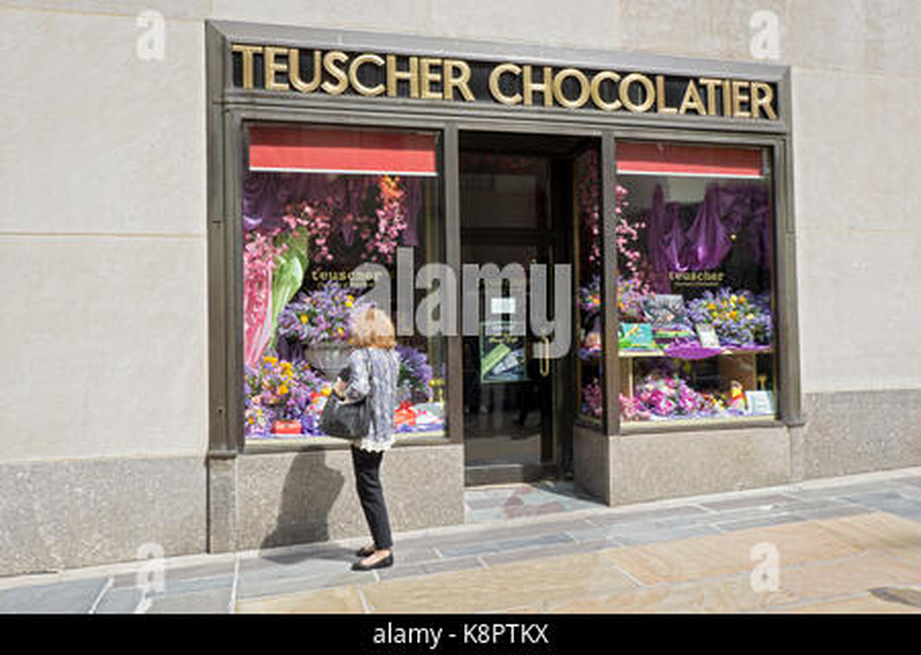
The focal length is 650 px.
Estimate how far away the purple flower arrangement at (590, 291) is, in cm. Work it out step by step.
Edges: (594, 275), (594, 312)
True size ≈ 34.3 cm
Size in pixels = 312 - 275 = 37 px
Depth = focal length · true size / size in pixels = 650 · 34.3 / 37 = 602.6 cm
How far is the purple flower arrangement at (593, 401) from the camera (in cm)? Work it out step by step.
Edges: (595, 378), (596, 418)
True size ≈ 36.7 cm
Size in pixels = √((596 - 595)² + (418 - 378)²) = 40 px
Depth = focal length · true size / size in pixels = 650 · 36.7 / 40 = 596.4 cm
